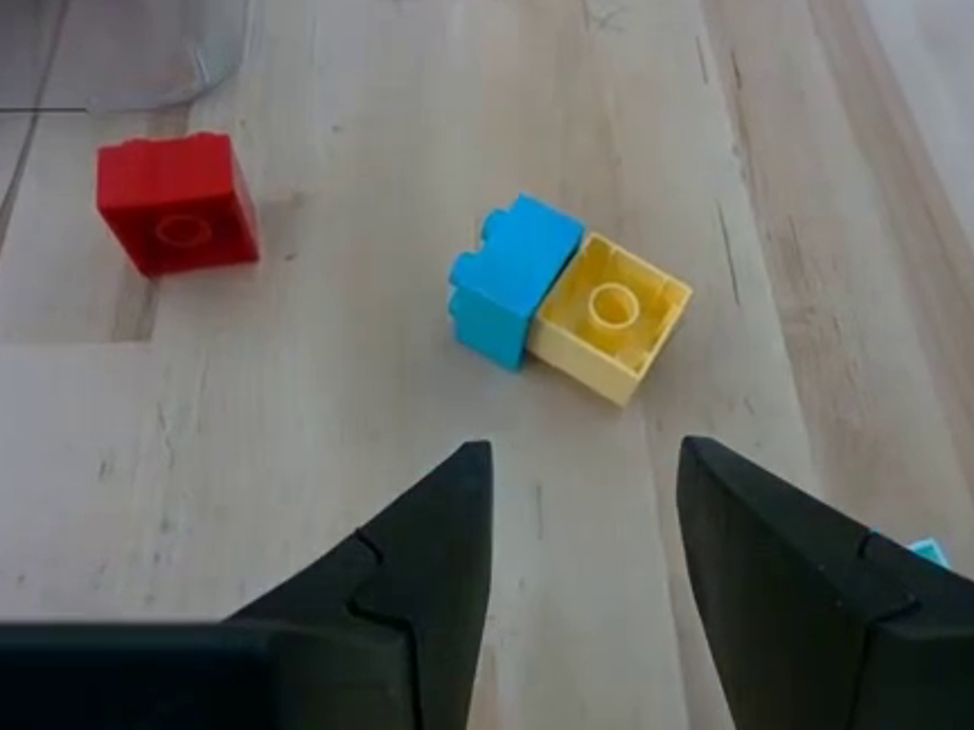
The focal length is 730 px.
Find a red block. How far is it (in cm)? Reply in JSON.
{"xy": [174, 203], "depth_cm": 17.8}
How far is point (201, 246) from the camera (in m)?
0.195
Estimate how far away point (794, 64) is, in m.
0.269
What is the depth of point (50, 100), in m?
0.221
